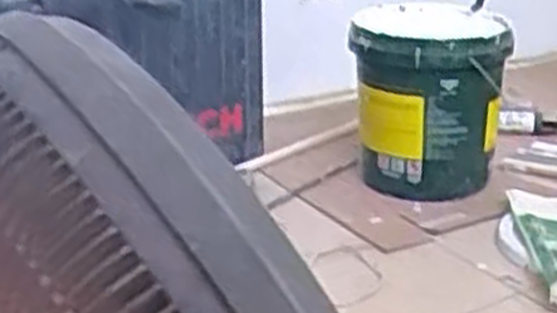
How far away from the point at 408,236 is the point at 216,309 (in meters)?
1.354

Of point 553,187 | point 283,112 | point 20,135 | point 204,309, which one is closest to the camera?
point 204,309

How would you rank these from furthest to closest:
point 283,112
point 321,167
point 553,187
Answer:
point 283,112 → point 321,167 → point 553,187

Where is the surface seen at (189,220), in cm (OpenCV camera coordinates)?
(-4.2, 3.0, 47.0)

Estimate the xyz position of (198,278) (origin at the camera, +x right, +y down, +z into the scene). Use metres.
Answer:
(-0.037, 0.057, 0.464)

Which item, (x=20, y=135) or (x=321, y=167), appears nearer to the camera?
(x=20, y=135)

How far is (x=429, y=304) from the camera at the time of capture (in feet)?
5.454

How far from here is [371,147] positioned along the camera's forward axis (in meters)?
2.068

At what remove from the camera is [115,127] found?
0.498 meters

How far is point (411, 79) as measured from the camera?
1.908 meters

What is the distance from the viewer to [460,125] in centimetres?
193.3

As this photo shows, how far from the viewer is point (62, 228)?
0.487 metres

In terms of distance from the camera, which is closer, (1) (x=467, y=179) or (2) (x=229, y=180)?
(2) (x=229, y=180)

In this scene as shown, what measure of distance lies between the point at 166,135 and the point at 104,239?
60 millimetres

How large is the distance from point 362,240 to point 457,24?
793 millimetres

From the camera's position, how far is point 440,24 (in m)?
2.314

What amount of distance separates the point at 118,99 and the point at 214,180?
72mm

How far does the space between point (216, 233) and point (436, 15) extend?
1.980 metres

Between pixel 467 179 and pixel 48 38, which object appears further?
pixel 467 179

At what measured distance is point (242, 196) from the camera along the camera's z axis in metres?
0.489

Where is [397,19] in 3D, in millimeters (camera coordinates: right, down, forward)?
(292, -338, 2342)

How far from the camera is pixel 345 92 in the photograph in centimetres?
267.7

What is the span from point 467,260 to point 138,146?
4.273ft
